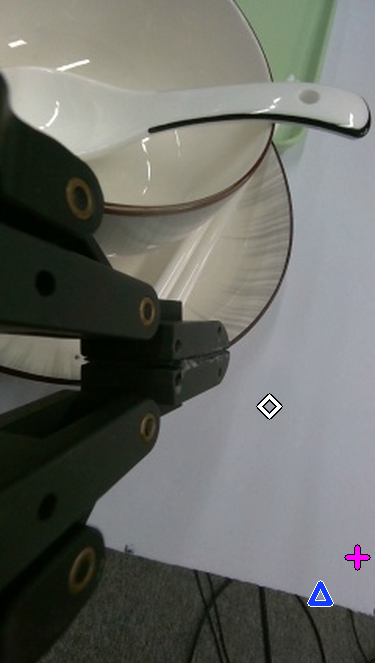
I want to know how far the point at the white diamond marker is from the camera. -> That's 166 mm.
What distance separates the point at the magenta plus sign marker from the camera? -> Roughly 160 mm.
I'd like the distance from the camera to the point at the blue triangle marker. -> It's 149 mm away.
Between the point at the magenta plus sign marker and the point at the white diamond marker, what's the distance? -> Just about 82 mm.
